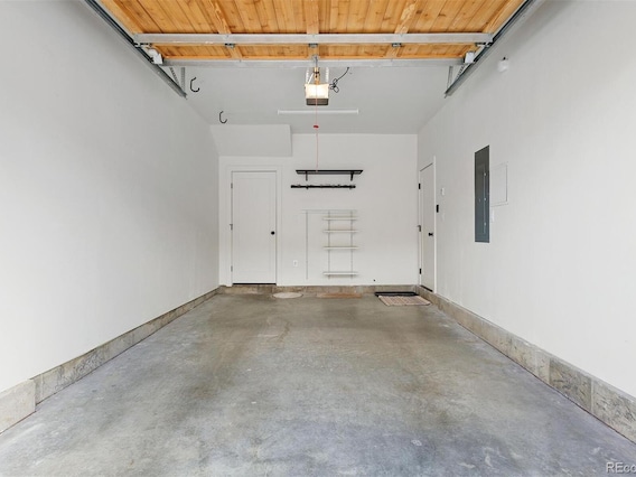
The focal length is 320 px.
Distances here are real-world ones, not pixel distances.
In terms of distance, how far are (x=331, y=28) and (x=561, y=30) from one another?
5.37ft

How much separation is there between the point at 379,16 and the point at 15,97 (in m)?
2.46

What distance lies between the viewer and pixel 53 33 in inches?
83.2

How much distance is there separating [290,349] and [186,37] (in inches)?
110

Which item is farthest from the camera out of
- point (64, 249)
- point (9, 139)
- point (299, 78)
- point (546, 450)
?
point (299, 78)

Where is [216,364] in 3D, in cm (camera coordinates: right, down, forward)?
(-81, 101, 258)

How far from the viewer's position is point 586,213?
1.95 m

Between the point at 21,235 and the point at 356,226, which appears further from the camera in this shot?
the point at 356,226

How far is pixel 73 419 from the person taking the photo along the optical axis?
71.1 inches

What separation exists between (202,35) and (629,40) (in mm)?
2845

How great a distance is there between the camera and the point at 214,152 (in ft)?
18.7

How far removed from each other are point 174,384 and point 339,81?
3487 millimetres

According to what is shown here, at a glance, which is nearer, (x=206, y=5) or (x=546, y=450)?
(x=546, y=450)

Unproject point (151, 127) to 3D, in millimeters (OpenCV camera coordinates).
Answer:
(-1750, -1176, 3399)

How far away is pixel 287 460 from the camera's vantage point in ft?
4.79

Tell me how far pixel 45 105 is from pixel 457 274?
4.18 metres

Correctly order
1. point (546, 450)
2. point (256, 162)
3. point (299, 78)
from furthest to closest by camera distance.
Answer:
point (256, 162)
point (299, 78)
point (546, 450)

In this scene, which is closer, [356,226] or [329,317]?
[329,317]

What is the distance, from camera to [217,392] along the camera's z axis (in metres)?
2.12

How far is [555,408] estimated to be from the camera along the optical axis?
190 centimetres

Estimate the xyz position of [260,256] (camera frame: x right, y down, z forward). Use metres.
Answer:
(-1.08, 0.35, 6.06)

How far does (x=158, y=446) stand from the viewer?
1.57m

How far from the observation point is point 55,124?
6.96 feet
